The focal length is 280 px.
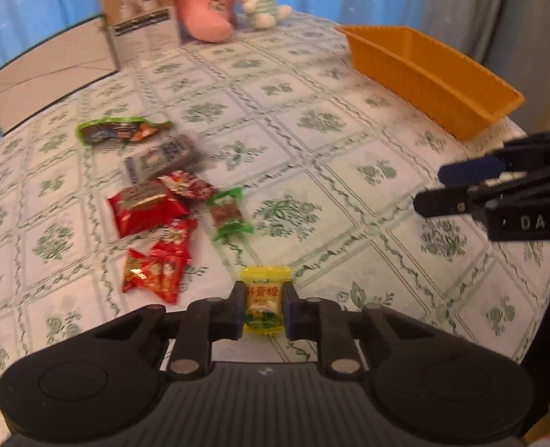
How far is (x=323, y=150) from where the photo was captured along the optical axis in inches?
10.17

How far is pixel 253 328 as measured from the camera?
14.2 cm

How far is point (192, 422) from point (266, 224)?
173 mm

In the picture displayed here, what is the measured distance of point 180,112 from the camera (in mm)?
296

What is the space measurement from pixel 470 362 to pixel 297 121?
0.28m

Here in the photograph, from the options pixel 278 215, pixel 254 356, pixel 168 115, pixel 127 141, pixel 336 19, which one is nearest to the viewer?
pixel 254 356

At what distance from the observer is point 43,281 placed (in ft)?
0.56

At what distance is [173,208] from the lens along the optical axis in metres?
0.19

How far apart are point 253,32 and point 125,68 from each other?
26.5 centimetres

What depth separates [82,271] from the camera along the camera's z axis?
0.18 metres

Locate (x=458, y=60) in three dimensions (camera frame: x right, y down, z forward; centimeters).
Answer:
(32.5, -28.2, 33.9)

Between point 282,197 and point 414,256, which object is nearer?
point 414,256

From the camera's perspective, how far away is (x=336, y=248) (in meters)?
0.20

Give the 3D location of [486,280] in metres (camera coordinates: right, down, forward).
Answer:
(0.180, 0.048, 0.180)

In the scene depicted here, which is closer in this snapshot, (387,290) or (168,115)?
(387,290)

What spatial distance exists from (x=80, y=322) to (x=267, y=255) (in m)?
0.15

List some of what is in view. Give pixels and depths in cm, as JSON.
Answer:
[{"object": "grey packet", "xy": [166, 159], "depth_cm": 22.1}, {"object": "green packet", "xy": [121, 129], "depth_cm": 25.1}, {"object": "yellow candy packet", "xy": [264, 300], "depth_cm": 14.3}, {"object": "green-ended candy", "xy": [227, 218], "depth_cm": 19.7}]

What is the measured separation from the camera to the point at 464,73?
0.34 m
